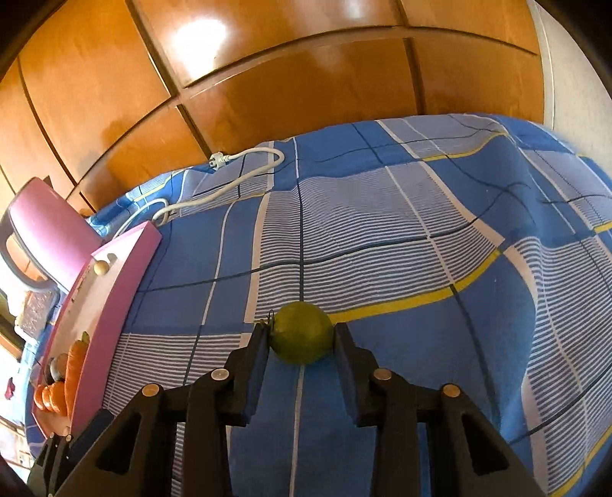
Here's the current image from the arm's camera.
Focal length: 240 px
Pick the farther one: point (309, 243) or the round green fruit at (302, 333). point (309, 243)
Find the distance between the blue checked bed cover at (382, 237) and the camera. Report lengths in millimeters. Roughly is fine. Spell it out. one hundred fifty-nine millimetres
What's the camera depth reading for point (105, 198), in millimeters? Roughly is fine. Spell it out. four hundred six millimetres
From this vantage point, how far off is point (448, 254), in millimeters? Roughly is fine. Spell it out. one hundred thirty-two millimetres
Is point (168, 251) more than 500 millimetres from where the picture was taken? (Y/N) N
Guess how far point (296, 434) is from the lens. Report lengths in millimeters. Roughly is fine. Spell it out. ninety-three millimetres
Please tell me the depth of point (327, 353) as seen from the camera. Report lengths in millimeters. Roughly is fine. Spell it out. one hundred thirteen millimetres
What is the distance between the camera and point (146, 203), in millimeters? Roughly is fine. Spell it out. three hundred ninety millimetres
